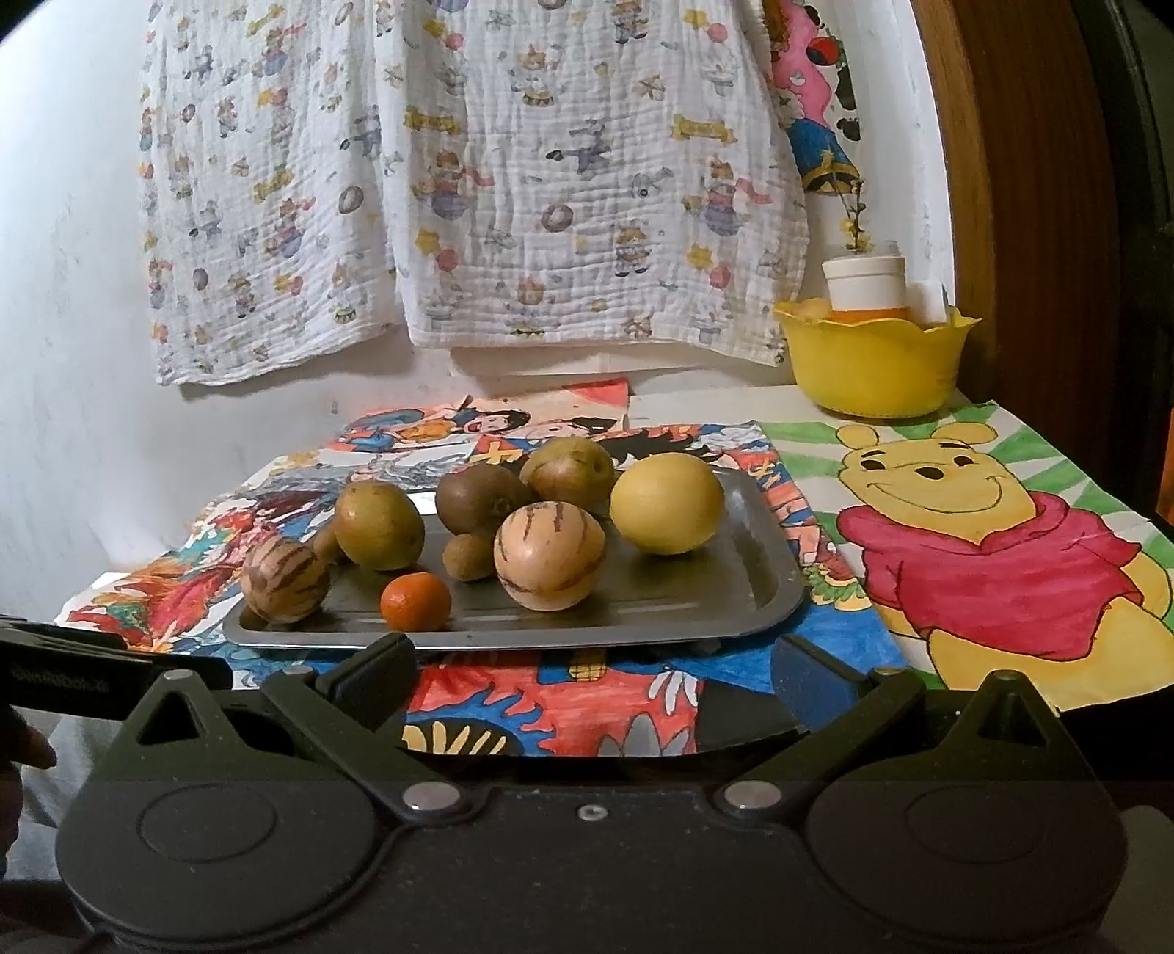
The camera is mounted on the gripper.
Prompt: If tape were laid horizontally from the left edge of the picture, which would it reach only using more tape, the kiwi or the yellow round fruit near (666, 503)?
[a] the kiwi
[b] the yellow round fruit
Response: [b]

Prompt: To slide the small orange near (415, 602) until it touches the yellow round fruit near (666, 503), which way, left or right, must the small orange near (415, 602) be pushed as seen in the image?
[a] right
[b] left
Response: [a]

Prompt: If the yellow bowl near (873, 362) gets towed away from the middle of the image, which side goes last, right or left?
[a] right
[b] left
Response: [b]

